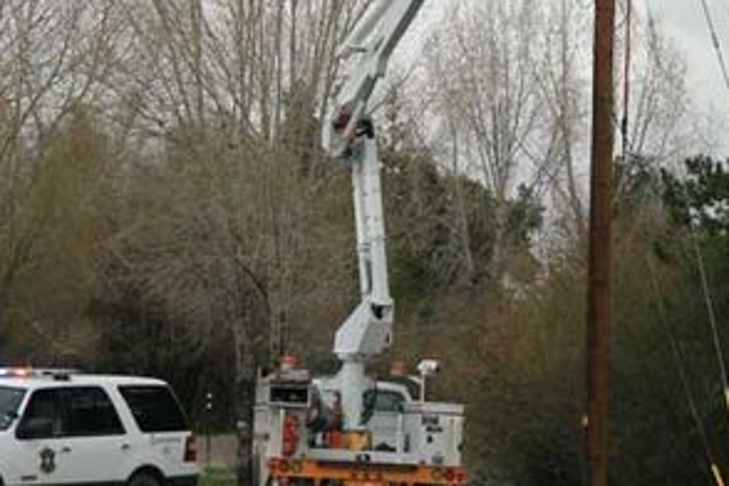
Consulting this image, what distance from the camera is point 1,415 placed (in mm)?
26268

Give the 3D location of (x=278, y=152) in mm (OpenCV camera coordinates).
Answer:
(-1752, -1852, 45755)

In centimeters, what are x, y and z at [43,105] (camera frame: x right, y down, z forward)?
(-874, -374, 6064)

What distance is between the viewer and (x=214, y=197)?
152 ft

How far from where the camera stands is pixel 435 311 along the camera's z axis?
2382 inches

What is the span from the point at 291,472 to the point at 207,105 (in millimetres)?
17552

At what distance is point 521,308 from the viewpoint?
3620 centimetres

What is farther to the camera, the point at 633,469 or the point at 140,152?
the point at 140,152

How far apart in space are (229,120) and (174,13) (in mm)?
2473

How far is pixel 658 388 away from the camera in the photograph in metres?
32.1

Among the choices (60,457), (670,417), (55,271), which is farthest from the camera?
(55,271)

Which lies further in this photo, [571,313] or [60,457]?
[571,313]

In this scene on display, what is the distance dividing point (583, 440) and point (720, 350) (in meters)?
2.27

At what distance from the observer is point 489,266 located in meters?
65.8

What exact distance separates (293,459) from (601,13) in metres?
7.17

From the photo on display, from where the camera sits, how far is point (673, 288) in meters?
32.6

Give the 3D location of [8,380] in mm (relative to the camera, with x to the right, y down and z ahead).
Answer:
(-4269, 1650, 26876)

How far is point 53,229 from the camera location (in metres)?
62.4

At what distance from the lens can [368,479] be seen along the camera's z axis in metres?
30.1

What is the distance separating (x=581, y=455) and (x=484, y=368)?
2.99 m

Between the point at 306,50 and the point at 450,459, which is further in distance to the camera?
the point at 306,50

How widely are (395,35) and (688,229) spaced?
19.4 ft

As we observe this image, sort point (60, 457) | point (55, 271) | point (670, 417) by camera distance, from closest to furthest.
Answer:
1. point (60, 457)
2. point (670, 417)
3. point (55, 271)
